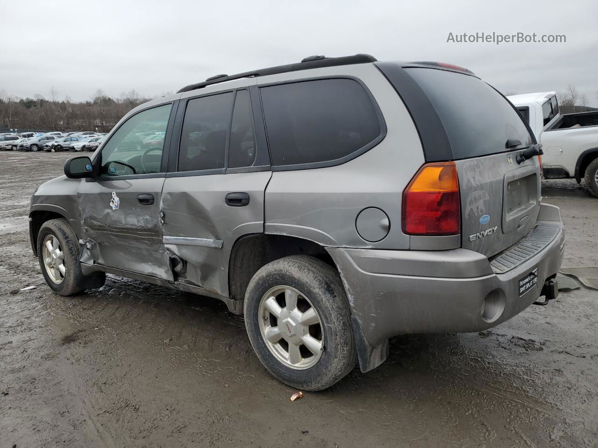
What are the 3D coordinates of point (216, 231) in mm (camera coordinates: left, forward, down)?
(541, 3070, 50)

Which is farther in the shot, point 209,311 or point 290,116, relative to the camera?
point 209,311

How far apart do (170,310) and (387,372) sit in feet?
6.95

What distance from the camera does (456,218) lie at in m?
2.29

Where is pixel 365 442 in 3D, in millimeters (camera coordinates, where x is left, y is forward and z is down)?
(-333, 2371, 1102)

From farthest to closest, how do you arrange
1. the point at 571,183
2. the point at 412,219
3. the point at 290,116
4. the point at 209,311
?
the point at 571,183 → the point at 209,311 → the point at 290,116 → the point at 412,219

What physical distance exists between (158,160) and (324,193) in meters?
1.59

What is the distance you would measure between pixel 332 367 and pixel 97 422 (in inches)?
53.1

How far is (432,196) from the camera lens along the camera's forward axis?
227cm

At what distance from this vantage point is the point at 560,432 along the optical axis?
2.37m

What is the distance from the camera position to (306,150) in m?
2.72

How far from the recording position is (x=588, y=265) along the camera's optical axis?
5.01m

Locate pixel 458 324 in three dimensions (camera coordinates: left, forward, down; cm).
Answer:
(-77, 229, 49)

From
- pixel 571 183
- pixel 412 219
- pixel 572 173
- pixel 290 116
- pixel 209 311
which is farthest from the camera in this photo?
pixel 571 183

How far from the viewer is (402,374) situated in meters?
3.00

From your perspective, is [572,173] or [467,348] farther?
[572,173]

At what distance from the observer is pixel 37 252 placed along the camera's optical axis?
495 centimetres

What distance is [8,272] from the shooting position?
5629mm

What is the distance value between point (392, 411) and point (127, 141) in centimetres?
291

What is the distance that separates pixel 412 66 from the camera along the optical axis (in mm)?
2664

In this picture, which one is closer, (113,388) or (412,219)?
(412,219)

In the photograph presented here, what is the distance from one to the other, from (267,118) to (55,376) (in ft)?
7.31

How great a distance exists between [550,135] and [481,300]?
27.5ft
